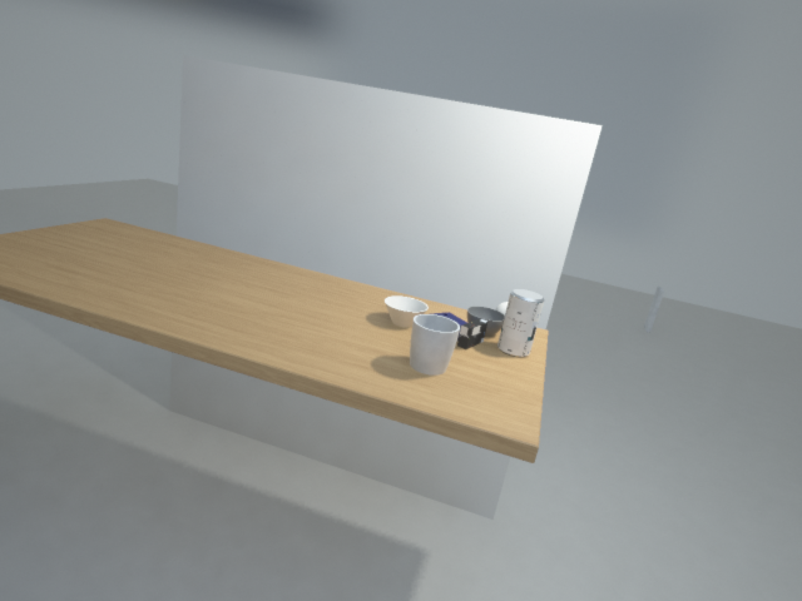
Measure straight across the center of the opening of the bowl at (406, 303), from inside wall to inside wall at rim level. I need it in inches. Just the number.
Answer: 3
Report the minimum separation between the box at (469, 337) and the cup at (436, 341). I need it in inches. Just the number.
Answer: 4
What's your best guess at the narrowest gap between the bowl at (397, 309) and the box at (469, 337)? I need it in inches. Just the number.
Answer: 3
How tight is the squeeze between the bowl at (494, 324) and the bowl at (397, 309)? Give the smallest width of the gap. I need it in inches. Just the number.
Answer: 3
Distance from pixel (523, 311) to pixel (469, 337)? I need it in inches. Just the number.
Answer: 4
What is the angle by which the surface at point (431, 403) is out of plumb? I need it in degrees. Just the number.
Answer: 90
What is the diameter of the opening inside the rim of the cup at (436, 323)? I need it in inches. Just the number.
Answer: 3
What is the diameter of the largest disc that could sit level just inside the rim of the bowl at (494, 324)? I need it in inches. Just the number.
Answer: 3
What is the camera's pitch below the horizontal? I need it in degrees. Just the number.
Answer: 18
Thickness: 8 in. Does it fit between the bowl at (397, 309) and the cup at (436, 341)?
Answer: No.
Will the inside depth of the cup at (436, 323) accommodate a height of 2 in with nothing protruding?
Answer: Yes.
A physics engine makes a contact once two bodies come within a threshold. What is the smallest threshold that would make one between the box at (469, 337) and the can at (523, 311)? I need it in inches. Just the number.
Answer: 1
